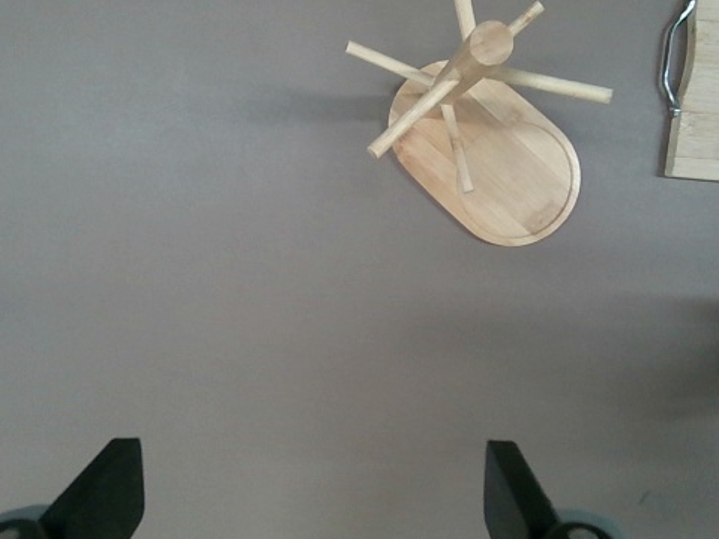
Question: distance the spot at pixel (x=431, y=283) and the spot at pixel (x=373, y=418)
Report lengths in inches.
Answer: about 6.4 inches

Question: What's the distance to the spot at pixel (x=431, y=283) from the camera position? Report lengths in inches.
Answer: about 24.6 inches

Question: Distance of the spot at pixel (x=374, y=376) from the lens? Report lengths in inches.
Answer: about 25.2 inches

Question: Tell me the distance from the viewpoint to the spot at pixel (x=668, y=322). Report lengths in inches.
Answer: about 24.9 inches

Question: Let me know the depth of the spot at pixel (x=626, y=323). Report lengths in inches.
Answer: about 24.9 inches

